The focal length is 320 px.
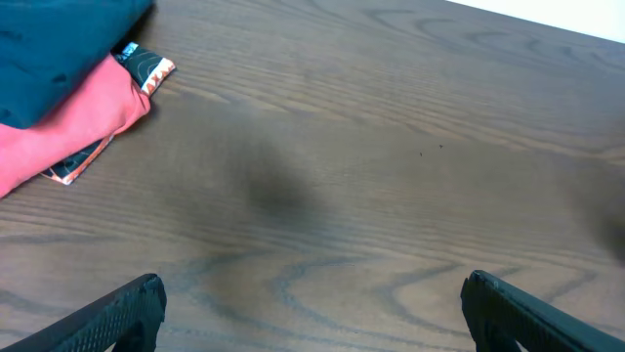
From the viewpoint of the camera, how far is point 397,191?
390 mm

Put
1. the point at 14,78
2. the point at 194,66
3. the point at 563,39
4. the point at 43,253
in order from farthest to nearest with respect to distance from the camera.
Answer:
the point at 563,39
the point at 194,66
the point at 43,253
the point at 14,78

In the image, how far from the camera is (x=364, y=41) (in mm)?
510

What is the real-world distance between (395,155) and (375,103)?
0.289 feet

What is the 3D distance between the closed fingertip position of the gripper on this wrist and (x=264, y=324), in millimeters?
224

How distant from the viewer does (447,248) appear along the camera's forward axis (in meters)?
0.367

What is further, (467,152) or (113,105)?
(467,152)

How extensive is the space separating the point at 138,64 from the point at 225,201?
0.637 feet

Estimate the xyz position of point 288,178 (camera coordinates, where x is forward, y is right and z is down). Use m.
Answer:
(0.365, -0.030, 0.002)

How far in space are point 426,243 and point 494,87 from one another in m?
0.330

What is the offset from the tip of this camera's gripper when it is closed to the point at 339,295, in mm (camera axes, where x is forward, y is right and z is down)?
(221, 25, 85)

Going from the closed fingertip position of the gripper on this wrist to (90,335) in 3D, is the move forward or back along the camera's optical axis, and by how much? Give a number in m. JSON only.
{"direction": "back", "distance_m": 0.030}

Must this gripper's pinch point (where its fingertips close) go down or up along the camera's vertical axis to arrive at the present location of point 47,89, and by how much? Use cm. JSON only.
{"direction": "up", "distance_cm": 10.7}

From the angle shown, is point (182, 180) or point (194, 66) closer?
point (182, 180)

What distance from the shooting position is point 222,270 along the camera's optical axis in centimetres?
30.3

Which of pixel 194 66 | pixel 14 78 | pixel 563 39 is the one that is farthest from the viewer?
pixel 563 39

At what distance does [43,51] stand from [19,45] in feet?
0.049

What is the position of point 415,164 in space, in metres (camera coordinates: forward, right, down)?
(0.414, 0.131, -0.016)

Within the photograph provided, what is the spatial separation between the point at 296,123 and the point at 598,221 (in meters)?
0.441

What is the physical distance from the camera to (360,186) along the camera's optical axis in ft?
1.250

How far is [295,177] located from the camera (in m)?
0.367

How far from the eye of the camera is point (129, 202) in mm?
313

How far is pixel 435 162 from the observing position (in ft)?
1.390

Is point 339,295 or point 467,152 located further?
point 467,152

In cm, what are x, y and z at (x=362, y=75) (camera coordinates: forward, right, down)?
(47.2, 7.1, -15.1)

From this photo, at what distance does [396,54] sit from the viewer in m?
0.513

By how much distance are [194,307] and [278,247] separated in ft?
0.308
